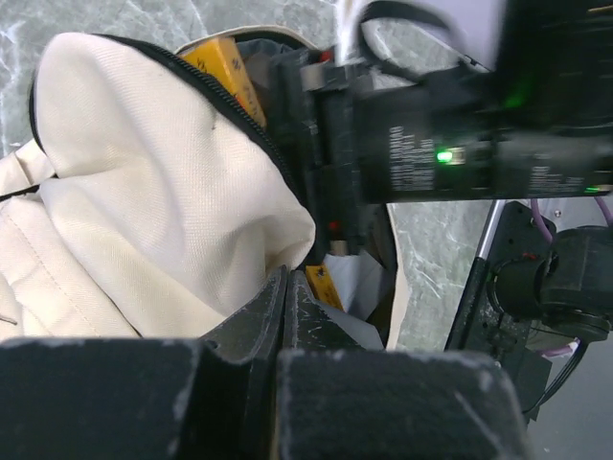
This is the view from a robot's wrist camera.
Prompt: Report the depth value at the surface at (124,56).
[A] 13.8 cm
[B] 8.1 cm
Response: A

Prompt: How far away does the surface at (328,346) sit from the point where this was shot?
[A] 15.3 cm
[B] 7.6 cm
Response: B

Prompt: depth of the surface at (307,225)
[A] 5.0 cm
[B] 10.8 cm
[C] 7.3 cm
[D] 15.9 cm
Response: D

Prompt: The surface at (101,150) is how far from the camera?
[A] 31.3 cm
[B] 16.3 cm
Response: B

